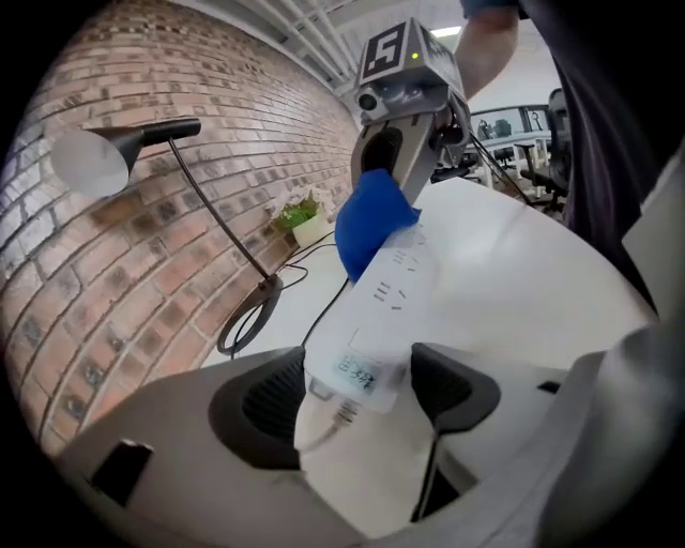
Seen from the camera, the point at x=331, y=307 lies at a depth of 204 millimetres.
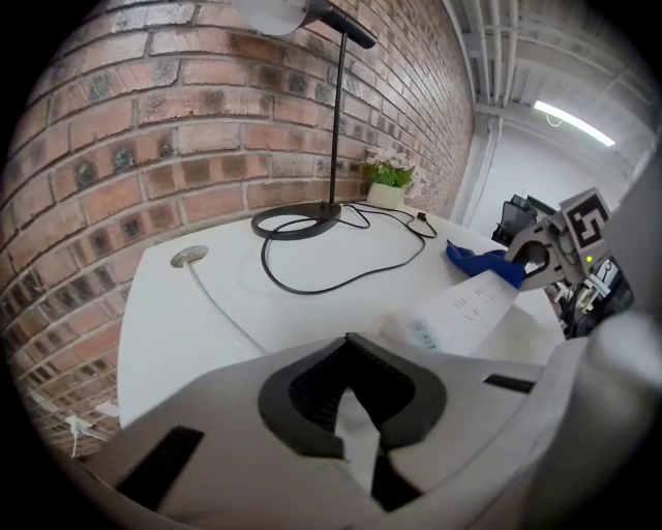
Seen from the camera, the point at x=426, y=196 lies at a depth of 1109 millimetres.
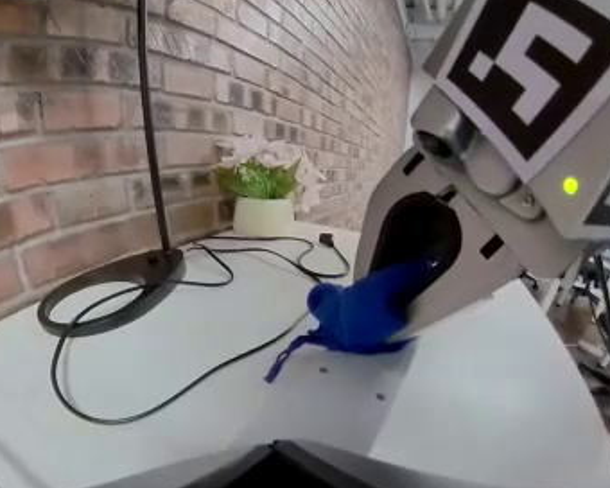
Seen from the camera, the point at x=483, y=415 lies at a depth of 156 millimetres.
